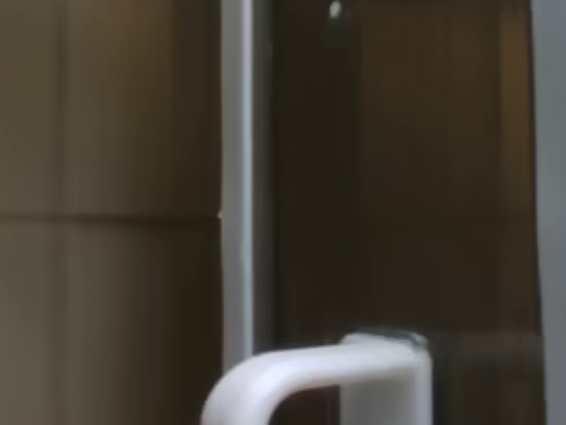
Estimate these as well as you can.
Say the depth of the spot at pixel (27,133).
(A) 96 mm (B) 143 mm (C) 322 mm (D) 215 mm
C

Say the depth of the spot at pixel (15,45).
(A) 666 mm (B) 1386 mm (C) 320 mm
C

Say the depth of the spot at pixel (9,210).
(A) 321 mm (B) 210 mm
A

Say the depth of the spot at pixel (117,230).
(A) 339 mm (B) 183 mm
A

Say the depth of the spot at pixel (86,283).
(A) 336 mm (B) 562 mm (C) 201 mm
A

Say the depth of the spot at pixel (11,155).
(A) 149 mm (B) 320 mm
B

